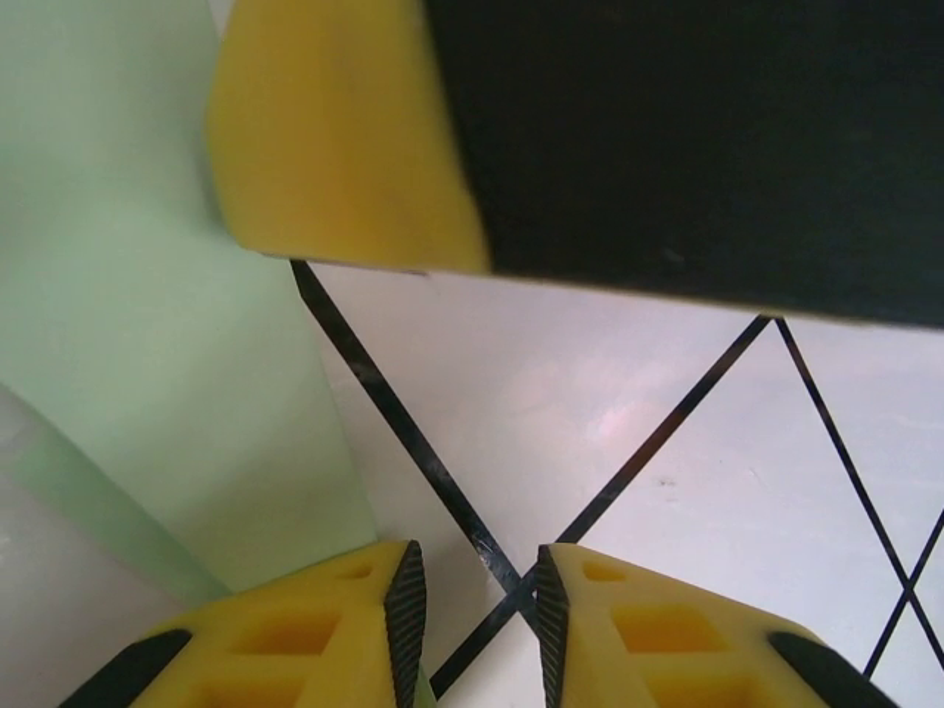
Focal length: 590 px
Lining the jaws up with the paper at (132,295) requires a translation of 45 millimetres to the left and 46 millimetres up.
